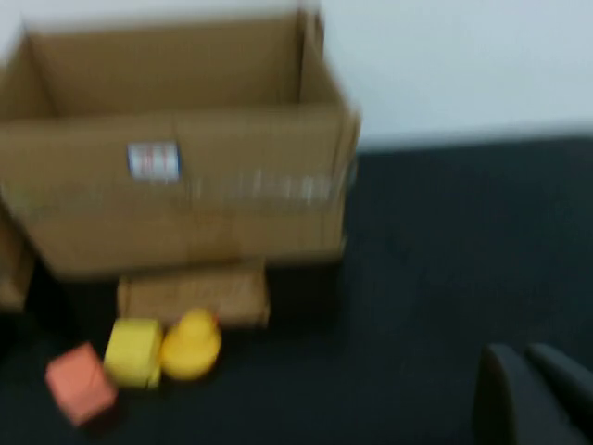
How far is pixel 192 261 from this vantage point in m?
0.540

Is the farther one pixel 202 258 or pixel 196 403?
pixel 202 258

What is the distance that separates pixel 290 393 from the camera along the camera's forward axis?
46.1 centimetres

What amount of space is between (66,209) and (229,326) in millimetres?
171

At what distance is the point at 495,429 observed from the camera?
104 mm

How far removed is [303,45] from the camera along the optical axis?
1.718 feet

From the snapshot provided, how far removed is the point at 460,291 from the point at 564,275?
105mm

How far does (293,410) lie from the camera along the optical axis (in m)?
0.451

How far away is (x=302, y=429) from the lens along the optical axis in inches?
17.30

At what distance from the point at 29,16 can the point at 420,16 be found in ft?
1.294

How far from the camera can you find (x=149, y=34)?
20.35 inches

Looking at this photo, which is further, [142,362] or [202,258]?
[202,258]

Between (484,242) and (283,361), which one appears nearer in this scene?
(283,361)

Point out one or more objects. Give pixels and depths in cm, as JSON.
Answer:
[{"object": "snack bar", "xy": [195, 295], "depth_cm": 51.3}]

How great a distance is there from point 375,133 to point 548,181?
0.209 meters

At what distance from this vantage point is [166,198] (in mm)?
467

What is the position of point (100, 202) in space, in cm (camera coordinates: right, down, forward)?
(-16.0, -2.7, 46.7)

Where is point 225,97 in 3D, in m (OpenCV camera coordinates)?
(-0.070, -0.140, 0.572)
